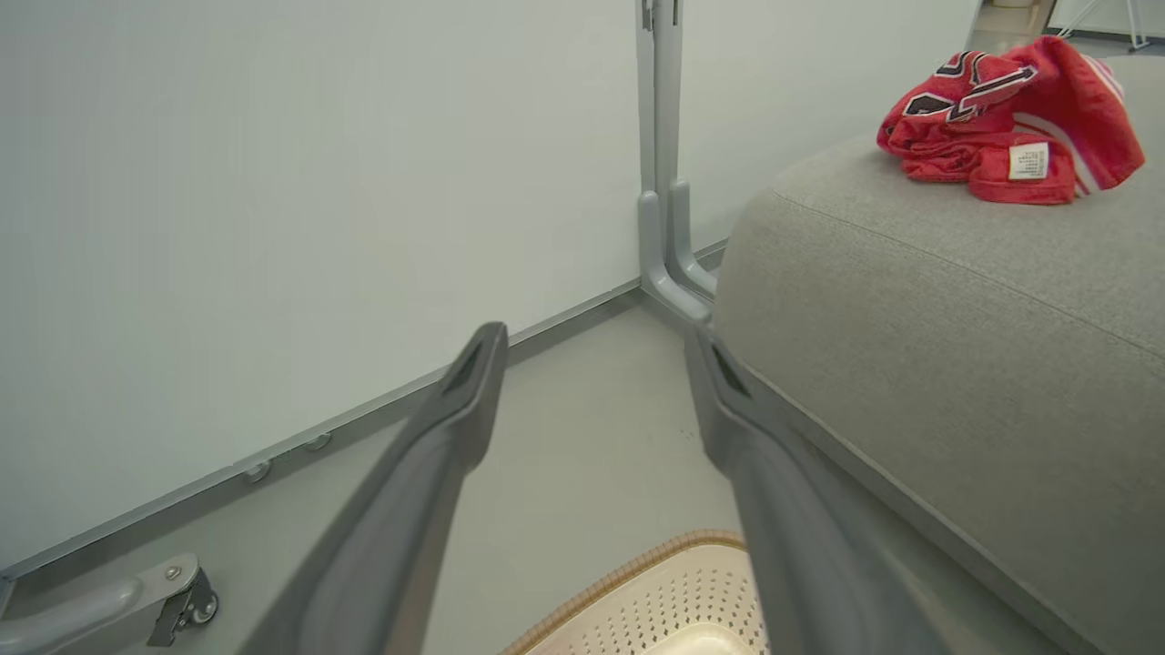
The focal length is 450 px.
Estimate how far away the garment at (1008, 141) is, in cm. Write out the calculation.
Physical size ≈ 12.0 cm
Endpoints: (992, 56), (1021, 202)
Size in pixels = √((1021 - 992)² + (202 - 56)²) = 149 px
Distance = focal length × physical size / size in pixels = 450 × 12.0 / 149 = 36.2 cm
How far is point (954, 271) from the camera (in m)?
0.343
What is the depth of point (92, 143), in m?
0.352
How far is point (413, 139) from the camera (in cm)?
49.7
